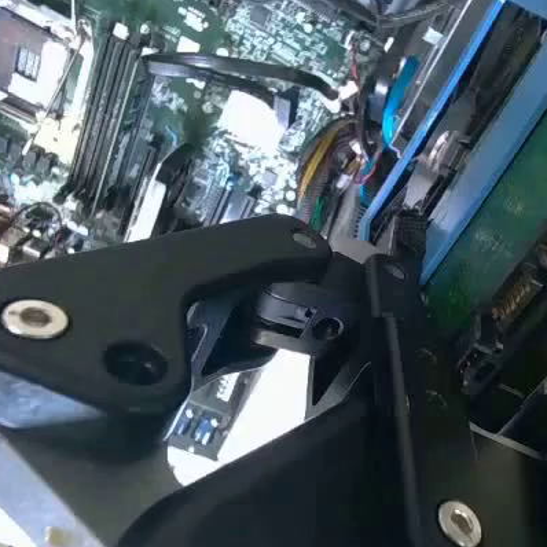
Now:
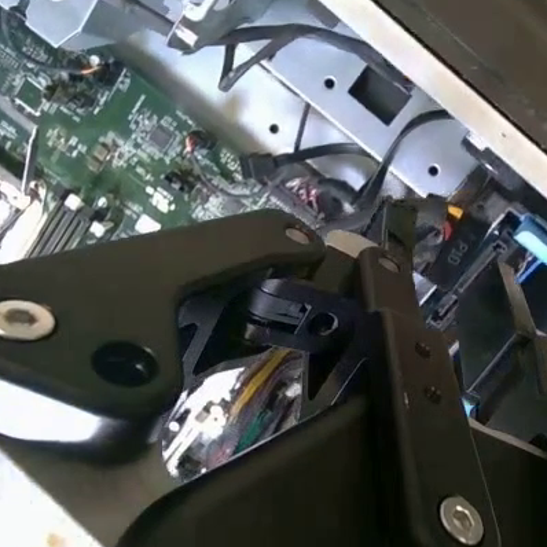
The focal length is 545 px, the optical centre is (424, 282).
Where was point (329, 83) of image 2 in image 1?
out of view
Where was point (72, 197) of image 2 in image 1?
[118, 26]
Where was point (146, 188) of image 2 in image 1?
[178, 10]
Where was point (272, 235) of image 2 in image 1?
on the gripper
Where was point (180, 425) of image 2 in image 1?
hidden
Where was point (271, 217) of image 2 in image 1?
on the gripper
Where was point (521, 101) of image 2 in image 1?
out of view
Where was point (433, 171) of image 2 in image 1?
out of view
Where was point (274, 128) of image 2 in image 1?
out of view
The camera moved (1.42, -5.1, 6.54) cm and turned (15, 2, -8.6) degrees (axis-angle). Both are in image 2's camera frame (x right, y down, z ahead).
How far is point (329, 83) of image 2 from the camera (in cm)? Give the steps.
Same point in image 1: out of view, so can't triangulate
Depth by eye ≈ 24.6 cm
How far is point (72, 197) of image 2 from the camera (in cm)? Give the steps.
Same point in image 1: (118, 26)
Lens distortion: small
Corrected for the turn = (118, 26) rotated by (-15, -2, 8.6) degrees = (151, 141)
Disparity in x = 151 − 72 = 79 px
Pixels from centre = 151 − 424 = -273 px
Depth = (focal length × move right − pixels from centre × move ahead) / disparity = (545 × 1.42 − (-273) × 6.54) / 79 = (773.9 − (-1785.42)) / 79 = 2559.32 / 79 = 32.4 cm
